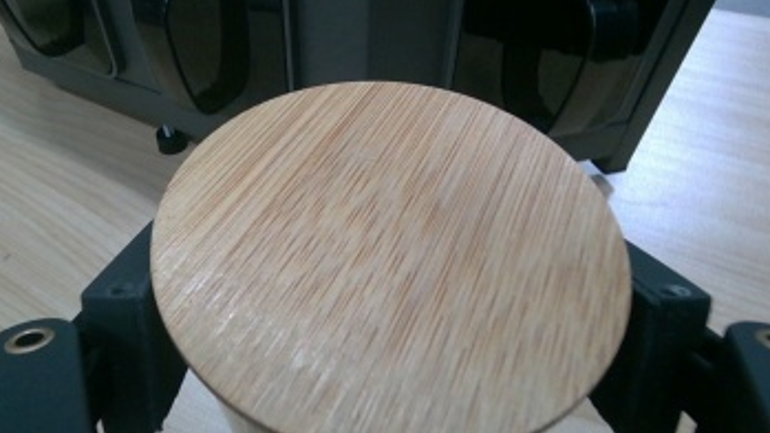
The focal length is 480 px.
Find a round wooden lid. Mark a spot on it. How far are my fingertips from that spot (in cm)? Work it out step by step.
Where the fingertips would meet: pixel (366, 231), depth ≈ 11.2 cm
Round wooden lid: pixel (389, 252), depth ≈ 6.3 cm
Forward = object depth - fingertip depth = 6.3 - 11.2 = -4.9 cm
Right of the fingertips ≈ -0.1 cm
Down from the fingertips ≈ 0.0 cm
Total distance = √(forward² + right² + down²) = √((-4.9)² + (-0.1)² + 0.0²) = 4.9 cm
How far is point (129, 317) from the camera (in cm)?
6.8
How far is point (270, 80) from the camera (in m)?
0.181
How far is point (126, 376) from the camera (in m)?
0.072
